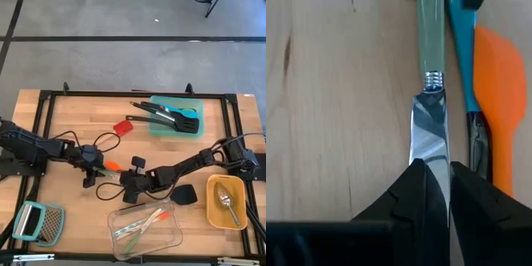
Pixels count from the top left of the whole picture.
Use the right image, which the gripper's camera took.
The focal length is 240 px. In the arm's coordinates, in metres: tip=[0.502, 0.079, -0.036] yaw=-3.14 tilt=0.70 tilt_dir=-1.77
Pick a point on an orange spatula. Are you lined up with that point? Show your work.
Orange spatula: at (499, 81)
Spot straight below the gripper: (438, 172)
Gap right in the picture ≈ 0.021 m
Gap up in the picture ≈ 0.035 m
Picture right, in the arm's axes = (cos(yaw), sin(yaw)) = (cos(-3.14), sin(-3.14)) = (-1.000, -0.002)
Picture up, in the arm's axes = (-sin(yaw), cos(yaw)) = (0.002, -1.000)
Move = gap right · picture right + gap up · picture up = 0.021 · (-1.000, -0.002) + 0.035 · (0.002, -1.000) = (-0.021, -0.035) m
Target = tip + move = (0.502, 0.079) + (-0.021, -0.035) = (0.481, 0.044) m
Distance to move = √((-0.021)² + (-0.035)²) = 0.041 m
Lined up (within 0.02 m)? 0.041 ≥ 0.02, so no
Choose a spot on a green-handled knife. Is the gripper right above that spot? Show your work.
Green-handled knife: at (431, 67)
Spot straight below the gripper: (438, 172)
Gap right in the picture ≈ -0.007 m
Gap up in the picture ≈ 0.040 m
Picture right, in the arm's axes = (cos(yaw), sin(yaw)) = (cos(-3.14), sin(-3.14)) = (-1.000, -0.002)
Picture up, in the arm's axes = (-sin(yaw), cos(yaw)) = (0.002, -1.000)
Move = gap right · picture right + gap up · picture up = -0.007 · (-1.000, -0.002) + 0.040 · (0.002, -1.000) = (0.007, -0.040) m
Target = tip + move = (0.502, 0.079) + (0.007, -0.040) = (0.509, 0.039) m
Distance to move = √(0.007² + (-0.040)²) = 0.041 m
Lined up (within 0.02 m)? 0.041 ≥ 0.02, so no
